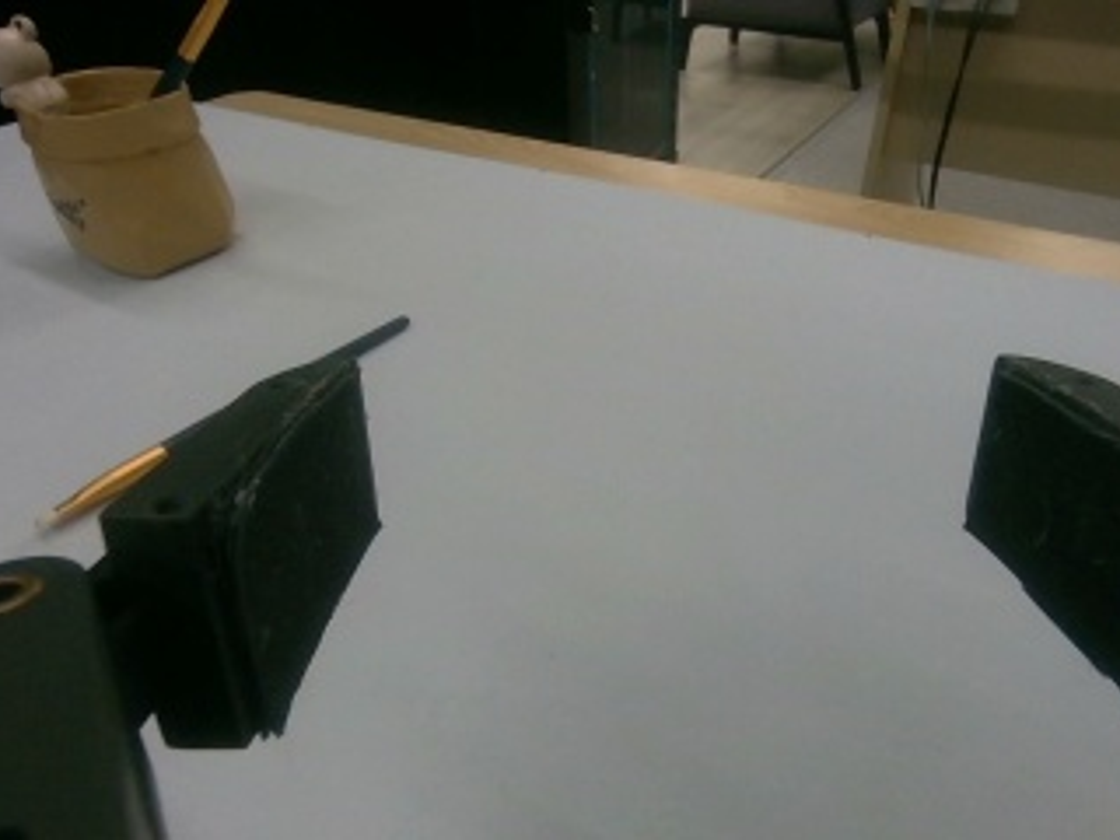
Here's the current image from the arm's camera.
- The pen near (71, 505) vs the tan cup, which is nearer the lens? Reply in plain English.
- The pen is the nearer one.
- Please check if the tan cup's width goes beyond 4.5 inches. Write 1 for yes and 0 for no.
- 0
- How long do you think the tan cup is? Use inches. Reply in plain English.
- About 4.1 inches.
